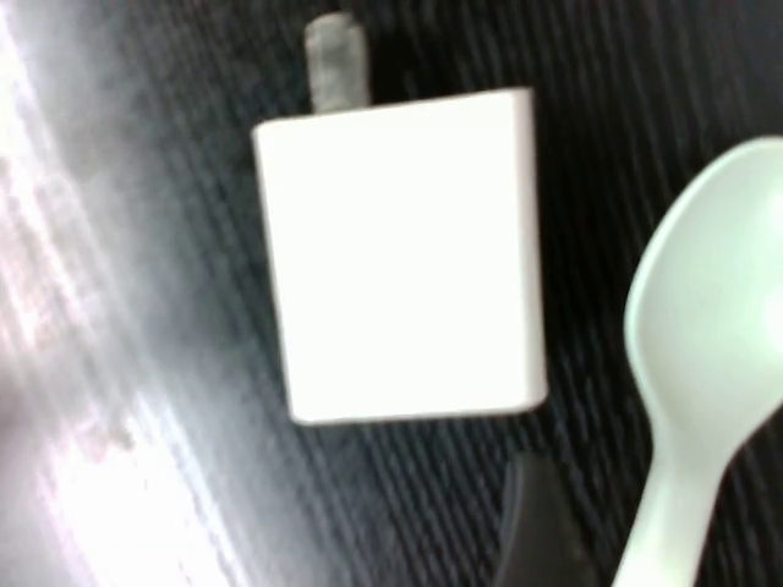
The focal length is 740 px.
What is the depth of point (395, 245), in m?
0.132
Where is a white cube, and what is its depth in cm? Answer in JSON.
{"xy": [400, 210], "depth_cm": 13.1}
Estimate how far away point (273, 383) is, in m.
0.178
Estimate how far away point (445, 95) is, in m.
0.157
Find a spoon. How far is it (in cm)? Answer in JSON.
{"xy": [705, 299], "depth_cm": 15.7}
